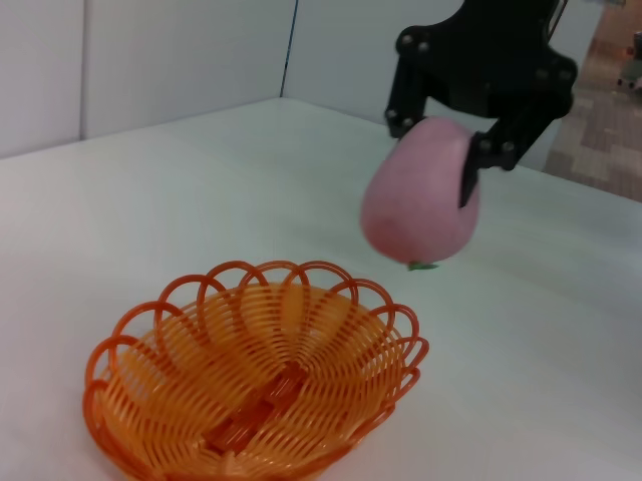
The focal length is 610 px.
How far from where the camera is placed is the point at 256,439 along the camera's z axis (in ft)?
0.864

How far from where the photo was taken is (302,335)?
0.327m

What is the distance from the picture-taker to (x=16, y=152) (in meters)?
0.499

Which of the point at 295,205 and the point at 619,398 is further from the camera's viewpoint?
the point at 295,205

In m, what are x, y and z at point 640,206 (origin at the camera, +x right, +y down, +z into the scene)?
(0.371, -0.042, 0.703)

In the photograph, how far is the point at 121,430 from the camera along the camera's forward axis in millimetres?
235

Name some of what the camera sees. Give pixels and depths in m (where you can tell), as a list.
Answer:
- basket (252, 385): 0.293 m
- peach (420, 195)

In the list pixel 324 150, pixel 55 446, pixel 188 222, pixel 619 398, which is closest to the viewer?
pixel 55 446

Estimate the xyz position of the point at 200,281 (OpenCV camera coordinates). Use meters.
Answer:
(-0.057, 0.019, 0.305)

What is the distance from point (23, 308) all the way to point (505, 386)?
0.858 ft

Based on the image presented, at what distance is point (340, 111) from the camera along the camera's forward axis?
2.752 ft

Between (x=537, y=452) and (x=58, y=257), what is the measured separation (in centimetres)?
28.8

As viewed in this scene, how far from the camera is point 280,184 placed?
55.2cm

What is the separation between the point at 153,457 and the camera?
9.35 inches

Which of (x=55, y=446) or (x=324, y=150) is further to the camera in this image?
(x=324, y=150)

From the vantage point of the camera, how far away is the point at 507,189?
66.8 cm

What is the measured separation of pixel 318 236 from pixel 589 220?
0.317m

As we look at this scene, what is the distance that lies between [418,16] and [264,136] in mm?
261
